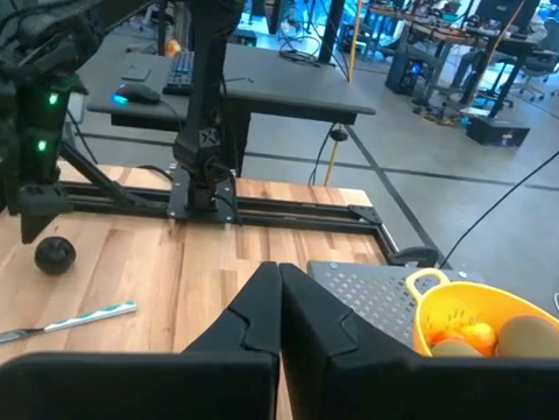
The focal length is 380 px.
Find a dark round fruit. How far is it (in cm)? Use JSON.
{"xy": [55, 250], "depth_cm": 56.6}
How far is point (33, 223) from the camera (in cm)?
48.0
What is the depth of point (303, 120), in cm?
375.6
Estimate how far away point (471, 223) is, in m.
2.609
